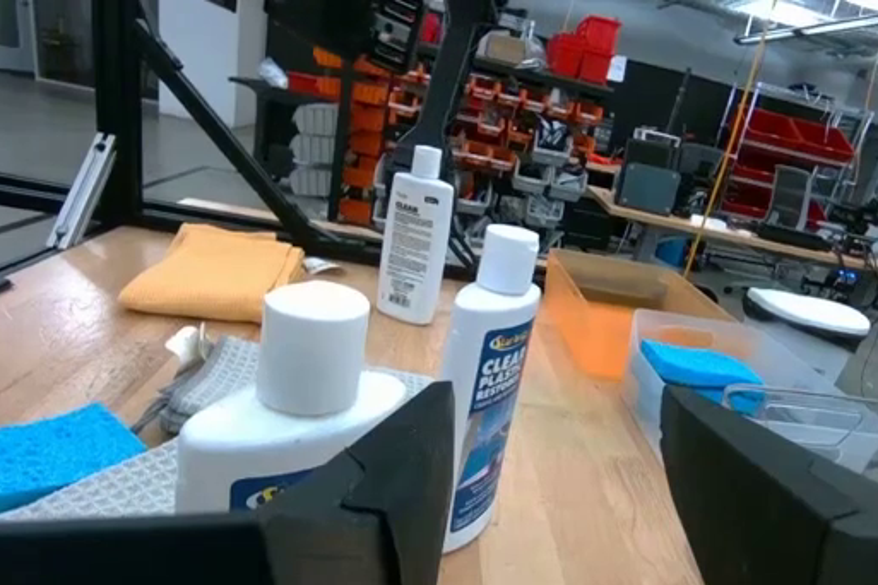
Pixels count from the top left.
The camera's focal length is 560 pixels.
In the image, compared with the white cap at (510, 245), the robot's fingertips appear lower.
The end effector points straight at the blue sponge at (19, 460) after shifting 259 mm left and 112 mm down.
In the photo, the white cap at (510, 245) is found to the left of the gripper.
